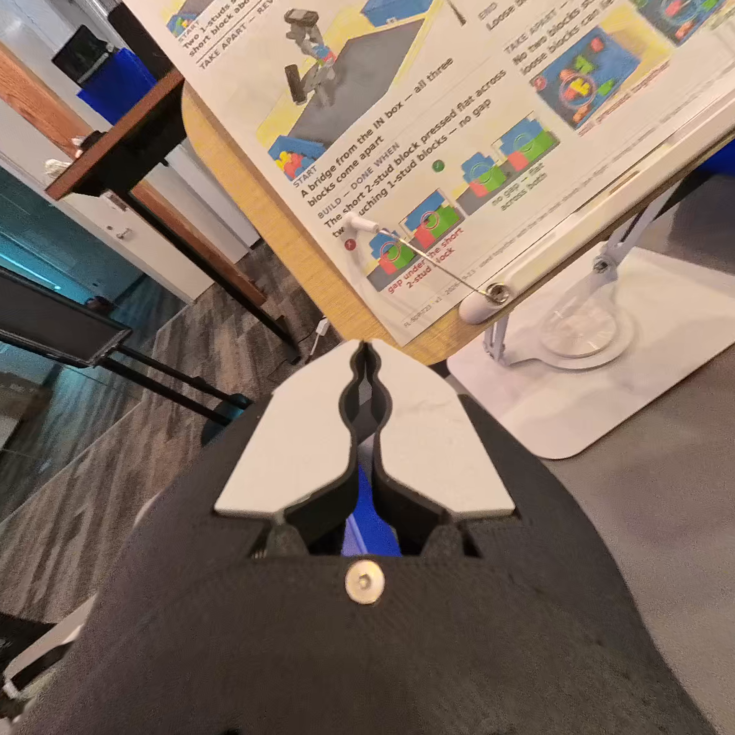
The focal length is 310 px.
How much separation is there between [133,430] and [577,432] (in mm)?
3202

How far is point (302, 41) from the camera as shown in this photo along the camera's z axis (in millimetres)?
175

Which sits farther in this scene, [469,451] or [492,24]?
[492,24]

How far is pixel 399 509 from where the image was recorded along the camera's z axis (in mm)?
70

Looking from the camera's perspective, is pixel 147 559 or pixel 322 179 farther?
pixel 322 179

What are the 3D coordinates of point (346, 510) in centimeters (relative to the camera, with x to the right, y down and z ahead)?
(-0.5, 3.5, 7.5)

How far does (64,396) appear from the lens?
4.44 metres

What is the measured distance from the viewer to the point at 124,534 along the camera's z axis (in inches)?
72.67

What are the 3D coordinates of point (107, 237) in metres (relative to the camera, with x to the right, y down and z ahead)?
(-2.575, -1.290, 3.053)

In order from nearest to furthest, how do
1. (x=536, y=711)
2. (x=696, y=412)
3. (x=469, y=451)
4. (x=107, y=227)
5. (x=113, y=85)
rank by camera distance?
(x=536, y=711) < (x=469, y=451) < (x=696, y=412) < (x=113, y=85) < (x=107, y=227)

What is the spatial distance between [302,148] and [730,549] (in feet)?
1.15

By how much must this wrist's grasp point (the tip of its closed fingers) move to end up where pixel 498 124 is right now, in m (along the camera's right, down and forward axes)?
(0.071, -0.122, 0.025)

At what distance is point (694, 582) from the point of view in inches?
7.35

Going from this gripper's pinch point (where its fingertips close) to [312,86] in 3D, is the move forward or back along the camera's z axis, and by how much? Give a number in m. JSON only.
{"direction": "forward", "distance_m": 0.033}

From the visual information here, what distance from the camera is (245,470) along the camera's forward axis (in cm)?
7.1

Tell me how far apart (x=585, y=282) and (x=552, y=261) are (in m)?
0.22

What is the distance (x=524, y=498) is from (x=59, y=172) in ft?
5.25

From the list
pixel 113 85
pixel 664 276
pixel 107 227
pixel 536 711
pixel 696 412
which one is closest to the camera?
pixel 536 711

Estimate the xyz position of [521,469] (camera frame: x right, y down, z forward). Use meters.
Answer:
(0.036, 0.024, 0.072)

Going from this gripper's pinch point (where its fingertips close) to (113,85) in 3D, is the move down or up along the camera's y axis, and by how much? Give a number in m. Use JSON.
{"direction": "up", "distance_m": 0.871}

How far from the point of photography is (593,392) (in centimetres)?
26.8

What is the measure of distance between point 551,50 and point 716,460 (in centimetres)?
27.5

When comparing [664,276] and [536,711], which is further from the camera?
[664,276]

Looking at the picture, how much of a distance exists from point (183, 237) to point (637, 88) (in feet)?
8.39

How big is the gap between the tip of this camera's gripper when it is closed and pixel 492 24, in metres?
0.19

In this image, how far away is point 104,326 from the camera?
83.2cm

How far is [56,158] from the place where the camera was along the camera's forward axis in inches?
102.03
